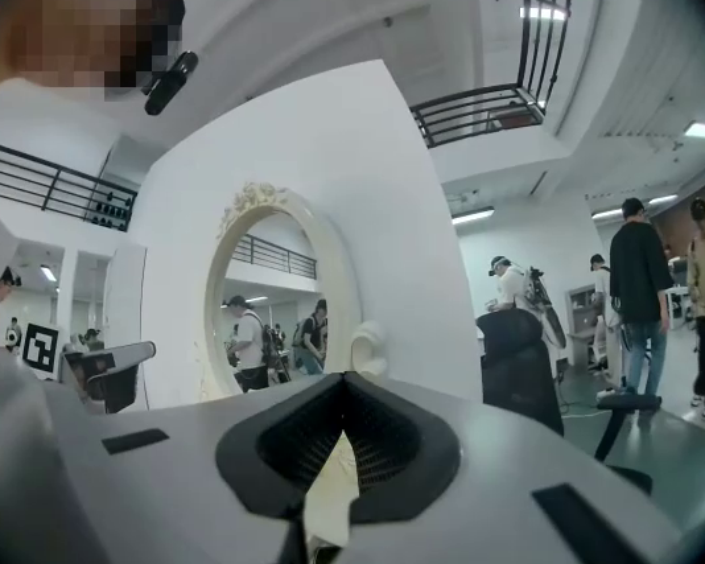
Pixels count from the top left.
Question: What's the depth to the surface at (450,198) in m?
Answer: ~2.34 m

Question: What's the depth to the surface at (310,416) in m?
Answer: ~0.08 m

Question: What's the depth to the surface at (402,433) in m?
Answer: ~0.06 m

Question: What's the depth to the surface at (481,296) in m?
Answer: ~2.63 m

Question: What's the depth to the surface at (452,204) in m?
Answer: ~2.50 m

Question: What's the depth to the surface at (495,344) in m?
Answer: ~0.63 m

Question: Calculate the distance from the surface at (452,204) to the surface at (402,433). In m, please.
Answer: ~3.02 m

